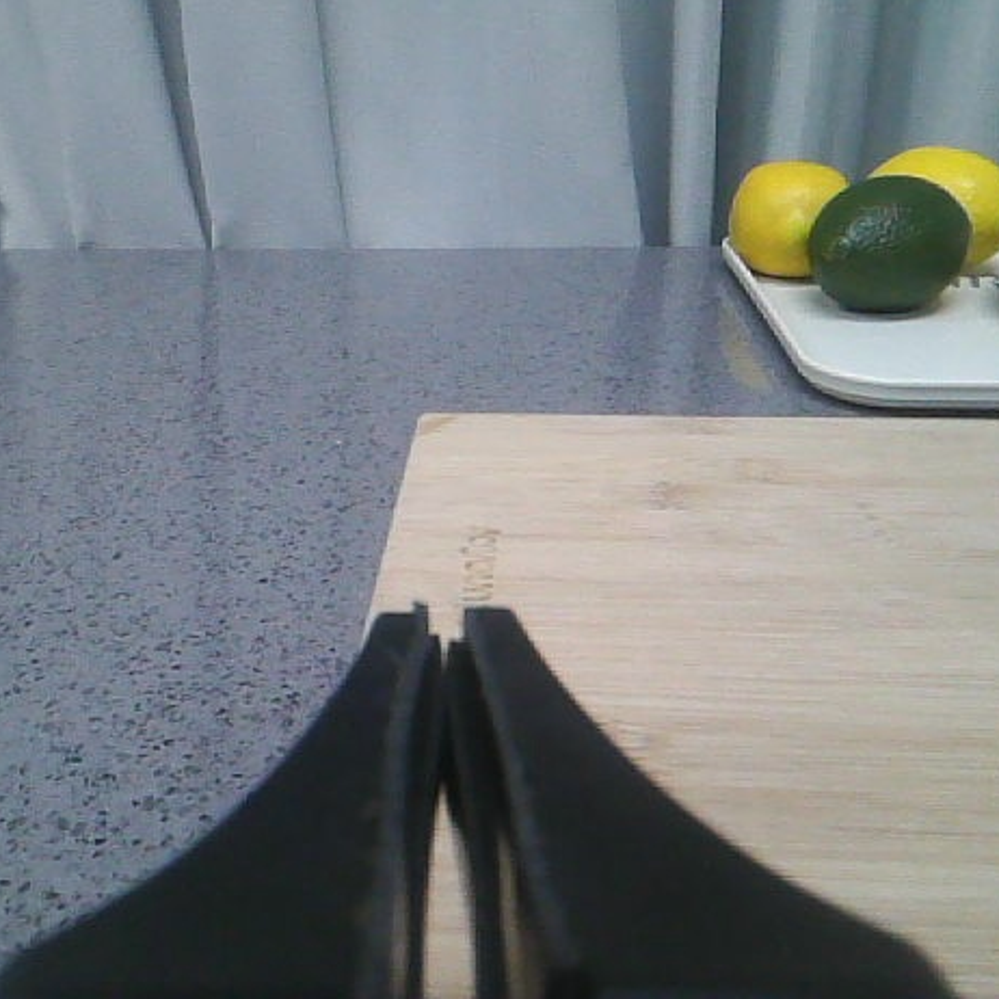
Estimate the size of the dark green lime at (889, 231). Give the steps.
True size: about 6.5 cm
Edges: (889, 176), (889, 312)
Size in pixels = 312 - 176 = 136 px
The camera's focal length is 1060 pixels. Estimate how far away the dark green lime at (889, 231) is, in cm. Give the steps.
Distance = focal length * true size / size in pixels = 1060 * 6.5 / 136 = 50.7 cm
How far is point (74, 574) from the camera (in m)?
0.312
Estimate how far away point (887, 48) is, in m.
0.674
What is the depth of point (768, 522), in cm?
29.9
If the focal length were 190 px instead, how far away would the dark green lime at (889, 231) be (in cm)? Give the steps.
Distance = focal length * true size / size in pixels = 190 * 6.5 / 136 = 9.1 cm
